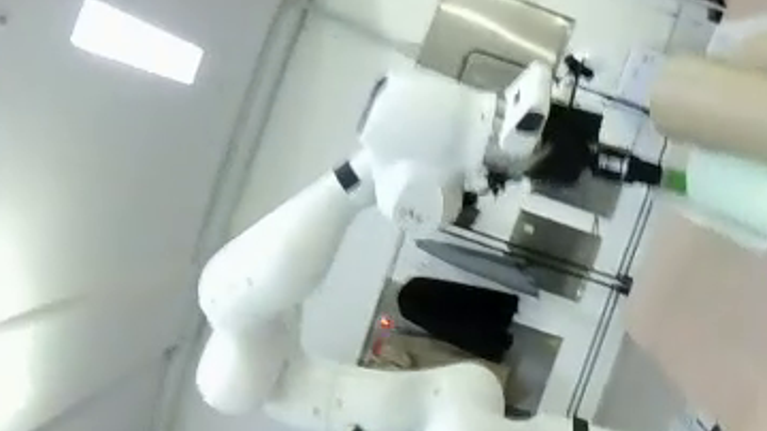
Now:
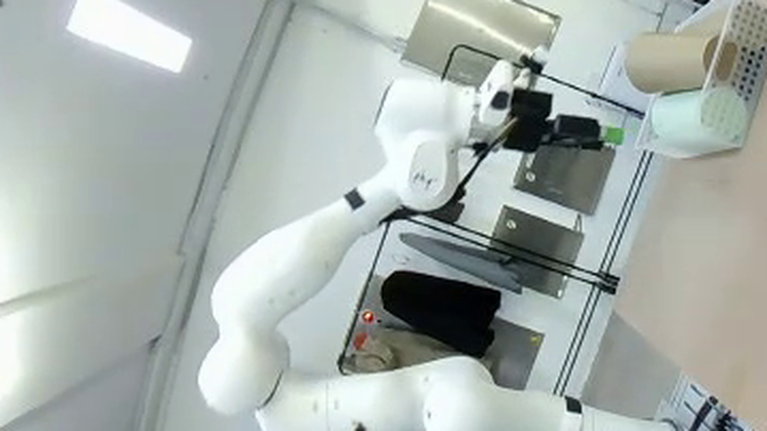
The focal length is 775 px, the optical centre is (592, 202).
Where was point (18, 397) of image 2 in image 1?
[33, 409]
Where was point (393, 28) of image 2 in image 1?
[406, 33]
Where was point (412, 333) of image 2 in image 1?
[429, 339]
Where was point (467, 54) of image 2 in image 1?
[482, 59]
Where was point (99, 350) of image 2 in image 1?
[114, 361]
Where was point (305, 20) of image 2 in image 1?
[317, 27]
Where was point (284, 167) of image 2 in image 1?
[298, 174]
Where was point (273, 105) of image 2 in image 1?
[287, 112]
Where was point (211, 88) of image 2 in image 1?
[224, 97]
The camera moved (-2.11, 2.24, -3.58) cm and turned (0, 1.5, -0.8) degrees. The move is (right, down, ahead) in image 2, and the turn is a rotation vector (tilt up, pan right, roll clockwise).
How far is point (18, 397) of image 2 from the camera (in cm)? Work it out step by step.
Match in image 1: (33, 409)
Lens distortion: too large to triangulate
Depth by eye ≈ 238.0 cm
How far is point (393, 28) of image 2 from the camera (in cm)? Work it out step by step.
Match in image 1: (406, 33)
Lens distortion: too large to triangulate
Depth by eye ≈ 434.8 cm
